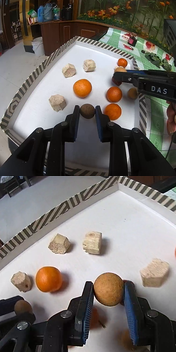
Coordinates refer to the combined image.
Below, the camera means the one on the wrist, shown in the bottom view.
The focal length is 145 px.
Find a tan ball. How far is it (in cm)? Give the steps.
Position in the image: (108, 288)
Edge pixels: (106, 306), (110, 272)
Apparent span = √((110 − 106)² + (306 − 272)²) = 34 px
Physical span ≈ 2.7 cm
Depth = focal length × physical span / apparent span = 145 × 2.7 / 34 = 11.5 cm
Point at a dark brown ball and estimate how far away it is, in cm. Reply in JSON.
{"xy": [23, 307], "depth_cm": 13.1}
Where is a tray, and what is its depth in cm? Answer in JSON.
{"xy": [151, 193], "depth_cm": 20.5}
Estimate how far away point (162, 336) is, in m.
0.059
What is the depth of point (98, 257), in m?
0.191
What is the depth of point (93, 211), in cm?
24.6
